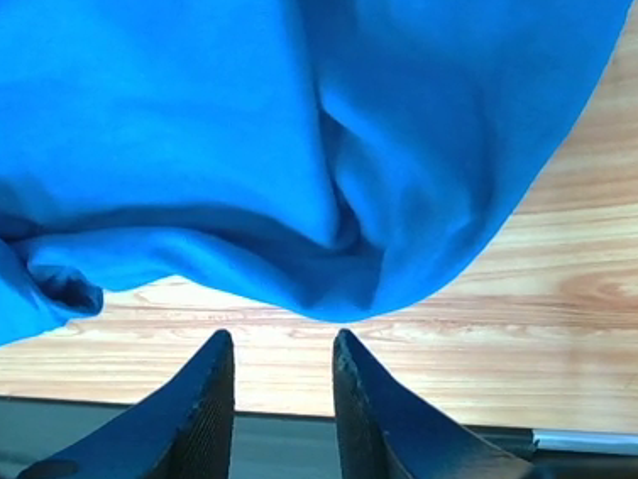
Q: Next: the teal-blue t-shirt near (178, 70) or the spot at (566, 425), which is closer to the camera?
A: the teal-blue t-shirt near (178, 70)
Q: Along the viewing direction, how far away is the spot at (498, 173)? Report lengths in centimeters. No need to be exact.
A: 16 cm
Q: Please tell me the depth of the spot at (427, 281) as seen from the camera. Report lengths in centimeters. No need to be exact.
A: 18 cm
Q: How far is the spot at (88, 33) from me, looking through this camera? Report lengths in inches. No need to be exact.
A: 6 in
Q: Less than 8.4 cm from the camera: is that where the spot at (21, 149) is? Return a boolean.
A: false
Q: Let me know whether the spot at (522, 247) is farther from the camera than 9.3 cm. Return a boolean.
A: true
